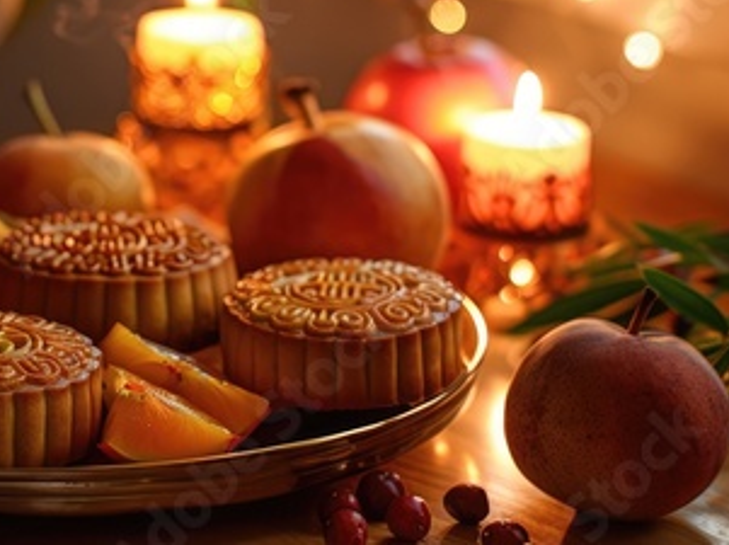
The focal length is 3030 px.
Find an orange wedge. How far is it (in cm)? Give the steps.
Location: (185, 379)
Edge pixels: (105, 335), (262, 420)
Size in the image = √((262 - 105)² + (420 - 335)²) = 179 px
Physical size ≈ 5.7 cm
Depth = focal length × physical size / size in the image = 3030 × 5.7 / 179 = 96.5 cm
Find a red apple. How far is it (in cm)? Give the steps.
Location: (616, 420)
Edge pixels: (509, 391), (727, 449)
Size in the image = √((727 - 509)² + (449 - 391)²) = 226 px
Physical size ≈ 7.0 cm
Depth = focal length × physical size / size in the image = 3030 × 7.0 / 226 = 93.8 cm
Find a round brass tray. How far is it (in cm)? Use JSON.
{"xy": [102, 483], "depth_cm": 92.1}
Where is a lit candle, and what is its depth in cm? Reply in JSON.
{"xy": [199, 61], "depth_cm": 123.6}
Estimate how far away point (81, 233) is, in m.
1.040
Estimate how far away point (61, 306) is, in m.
1.007
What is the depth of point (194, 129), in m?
1.246
